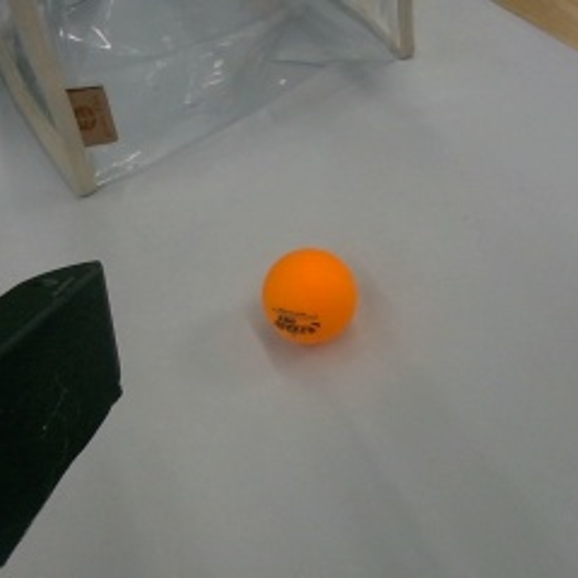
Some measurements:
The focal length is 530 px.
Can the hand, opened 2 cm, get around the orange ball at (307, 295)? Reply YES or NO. NO.
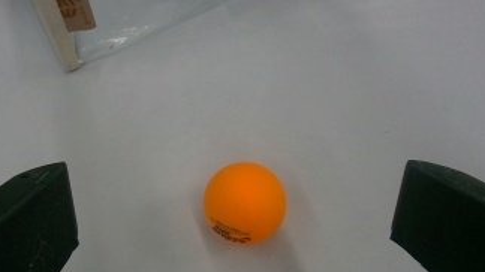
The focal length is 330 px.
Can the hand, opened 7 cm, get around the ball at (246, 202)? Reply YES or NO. YES.
